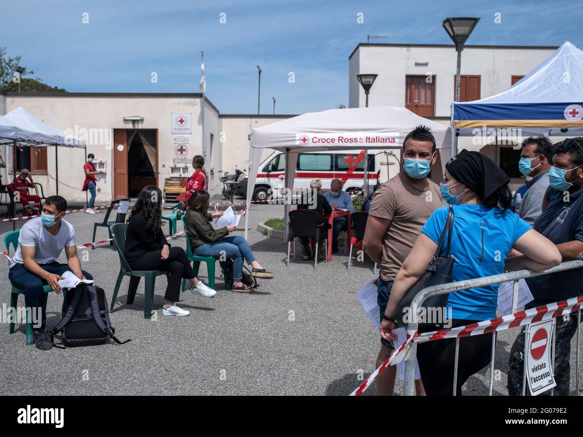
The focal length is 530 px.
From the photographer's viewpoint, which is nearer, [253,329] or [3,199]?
[253,329]

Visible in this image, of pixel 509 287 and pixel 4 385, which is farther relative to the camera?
pixel 4 385

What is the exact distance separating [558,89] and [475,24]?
6.52 feet

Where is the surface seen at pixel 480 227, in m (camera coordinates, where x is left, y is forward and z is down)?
(-0.86, 2.43, 0.04)

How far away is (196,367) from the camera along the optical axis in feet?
14.2

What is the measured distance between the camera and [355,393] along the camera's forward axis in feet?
7.36

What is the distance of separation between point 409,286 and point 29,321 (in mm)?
3750

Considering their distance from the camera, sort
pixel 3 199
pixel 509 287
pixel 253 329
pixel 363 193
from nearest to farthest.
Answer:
pixel 509 287, pixel 253 329, pixel 363 193, pixel 3 199

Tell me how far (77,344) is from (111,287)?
247cm

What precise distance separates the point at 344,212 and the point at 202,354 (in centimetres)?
572

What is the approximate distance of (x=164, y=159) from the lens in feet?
71.3

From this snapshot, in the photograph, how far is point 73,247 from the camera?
5.30m

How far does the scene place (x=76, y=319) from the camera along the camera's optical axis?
15.8ft

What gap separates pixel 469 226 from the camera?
2.42m

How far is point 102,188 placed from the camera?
21.6 m

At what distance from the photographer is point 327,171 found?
20.1 m

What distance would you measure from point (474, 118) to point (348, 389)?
577cm

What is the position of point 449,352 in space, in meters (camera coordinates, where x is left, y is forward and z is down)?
(-0.74, 2.50, 0.63)

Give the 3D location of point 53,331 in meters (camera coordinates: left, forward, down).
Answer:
(2.11, 4.75, 1.00)

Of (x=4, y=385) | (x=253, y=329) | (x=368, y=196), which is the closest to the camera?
(x=4, y=385)

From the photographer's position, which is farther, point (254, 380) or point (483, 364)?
point (254, 380)

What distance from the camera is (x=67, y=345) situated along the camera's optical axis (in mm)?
4776
